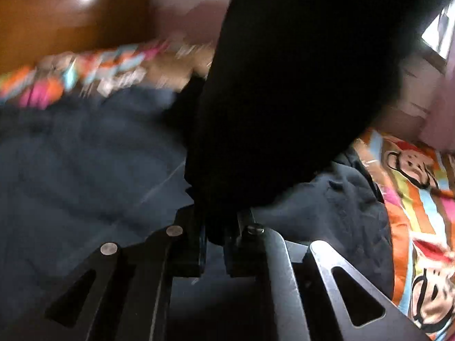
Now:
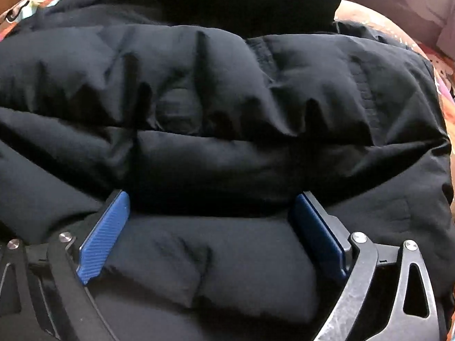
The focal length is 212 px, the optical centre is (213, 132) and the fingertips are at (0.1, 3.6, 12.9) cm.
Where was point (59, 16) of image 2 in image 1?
[111, 117]
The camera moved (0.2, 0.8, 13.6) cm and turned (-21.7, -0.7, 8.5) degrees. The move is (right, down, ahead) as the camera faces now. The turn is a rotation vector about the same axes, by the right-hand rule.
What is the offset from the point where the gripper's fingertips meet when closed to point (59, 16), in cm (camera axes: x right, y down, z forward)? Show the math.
In image 1: (111, 117)
Lens distortion: too large to triangulate
Depth by eye ~ 16.4 cm
Right of the camera ~ -17.3 cm
Down from the camera ~ -13.2 cm
Offset = (right, down, depth) - fingertips = (-17.3, -13.2, 16.4) - (0.1, 3.6, 12.9) = (-17.4, -16.8, 3.5) cm
Between the fingers? no
